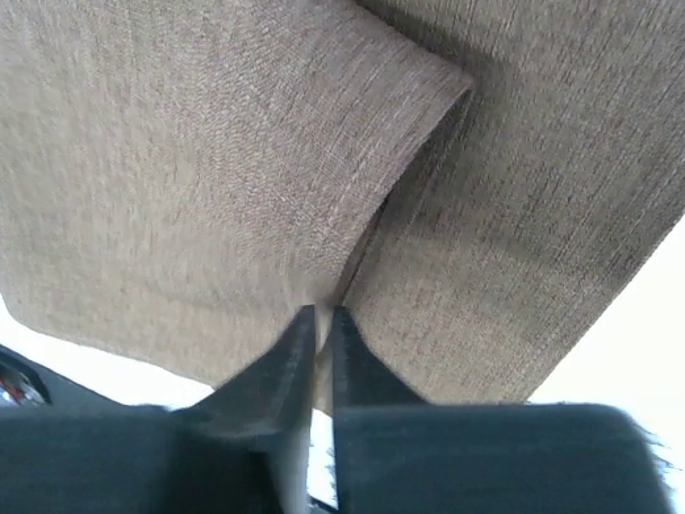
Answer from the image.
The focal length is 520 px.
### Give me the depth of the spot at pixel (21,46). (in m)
0.175 meters

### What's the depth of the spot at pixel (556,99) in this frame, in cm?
12.2 centimeters

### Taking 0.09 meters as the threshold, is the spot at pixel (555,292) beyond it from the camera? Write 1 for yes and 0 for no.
1

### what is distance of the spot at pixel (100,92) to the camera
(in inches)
7.0 inches

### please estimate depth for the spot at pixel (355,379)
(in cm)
9.2 centimeters

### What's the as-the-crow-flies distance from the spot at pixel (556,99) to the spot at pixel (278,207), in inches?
3.6 inches

